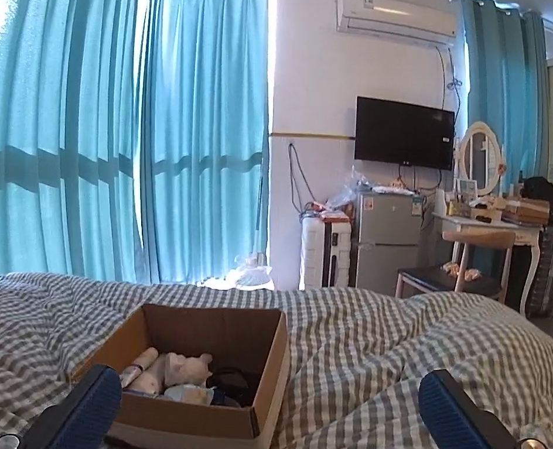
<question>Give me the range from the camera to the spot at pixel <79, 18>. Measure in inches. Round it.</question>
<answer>About 55 inches</answer>
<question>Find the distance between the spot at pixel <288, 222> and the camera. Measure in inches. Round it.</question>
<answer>About 97 inches</answer>
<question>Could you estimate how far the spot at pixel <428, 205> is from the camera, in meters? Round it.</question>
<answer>About 2.34 meters</answer>
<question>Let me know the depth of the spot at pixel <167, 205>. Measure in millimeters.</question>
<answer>About 2496 millimeters</answer>
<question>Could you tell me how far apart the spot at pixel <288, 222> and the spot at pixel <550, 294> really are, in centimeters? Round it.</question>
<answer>About 206 centimeters</answer>
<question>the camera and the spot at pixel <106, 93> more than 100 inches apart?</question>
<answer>No</answer>
